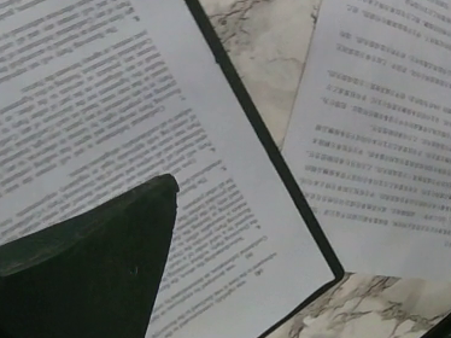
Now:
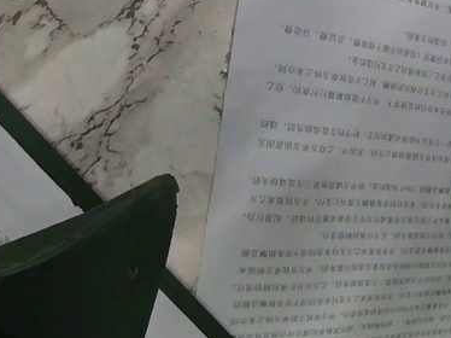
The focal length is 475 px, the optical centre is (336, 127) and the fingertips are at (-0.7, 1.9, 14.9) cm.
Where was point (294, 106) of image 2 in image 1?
[363, 25]
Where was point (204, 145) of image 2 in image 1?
[301, 40]
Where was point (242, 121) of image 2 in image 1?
[329, 28]
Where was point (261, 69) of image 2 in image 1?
out of view
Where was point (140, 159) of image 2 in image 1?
[260, 41]
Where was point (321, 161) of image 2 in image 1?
[377, 69]
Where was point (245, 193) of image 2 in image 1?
[324, 82]
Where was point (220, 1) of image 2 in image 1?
out of view
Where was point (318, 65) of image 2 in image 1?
[382, 0]
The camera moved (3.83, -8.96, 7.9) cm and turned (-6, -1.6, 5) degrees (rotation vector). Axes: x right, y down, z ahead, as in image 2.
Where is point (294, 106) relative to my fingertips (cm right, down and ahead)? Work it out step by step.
In image 1: (363, 25)
Lens distortion: small
Without the rotation = (363, 25) rotated by (6, 1.6, -5) degrees = (366, -31)
Disparity in y = -31 - 106 = -137 px
Pixels from centre = -31 - 127 = -158 px
Depth = (focal length * move down - pixels from centre * move ahead) / disparity = (475 * (-8.96) - (-158) * 7.9) / (-137) = (-4256 - (-1248.2)) / (-137) = -3007.8 / (-137) = 22.0 cm
Right of the camera = (x - centre x) * depth / focal length = (294 - 336) * 22.0 / 475 = -1.9 cm
Down from the camera = (y - centre y) * depth / focal length = (106 - 127) * 22.0 / 475 = -1.0 cm
Offset = (right, down, depth) - fingertips = (-1.9, -1.0, 22.0) - (-0.7, 1.9, 14.9) = (-1.2, -2.9, 7.1) cm
Between the fingers? no
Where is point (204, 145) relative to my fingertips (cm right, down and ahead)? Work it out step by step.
In image 1: (301, 40)
Lens distortion: small
Without the rotation = (301, 40) rotated by (6, 1.6, -5) degrees = (304, -9)
Disparity in y = -9 - 145 = -154 px
Pixels from centre = -9 - 127 = -136 px
Depth = (focal length * move down - pixels from centre * move ahead) / disparity = (475 * (-8.96) - (-136) * 7.9) / (-154) = (-4256 - (-1074.4)) / (-154) = -3181.6 / (-154) = 20.7 cm
Right of the camera = (x - centre x) * depth / focal length = (204 - 336) * 20.7 / 475 = -5.8 cm
Down from the camera = (y - centre y) * depth / focal length = (145 - 127) * 20.7 / 475 = 0.8 cm
Offset = (right, down, depth) - fingertips = (-5.8, 0.8, 20.7) - (-0.7, 1.9, 14.9) = (-5.1, -1.1, 5.8) cm
Between the fingers? no
